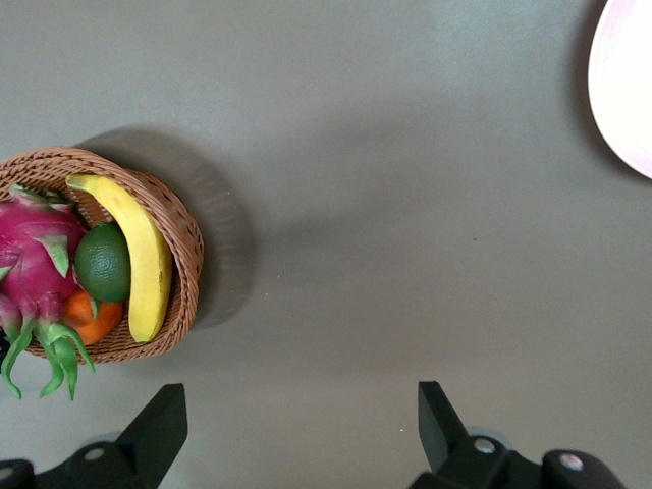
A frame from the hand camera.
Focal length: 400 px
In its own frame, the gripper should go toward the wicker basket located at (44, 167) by 27.0 cm left and 11.1 cm up.
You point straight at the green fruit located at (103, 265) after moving 21.8 cm left and 1.2 cm up.
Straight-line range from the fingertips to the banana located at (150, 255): 29.7 cm.
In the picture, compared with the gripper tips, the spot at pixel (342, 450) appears lower.
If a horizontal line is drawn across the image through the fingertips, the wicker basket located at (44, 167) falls above it.
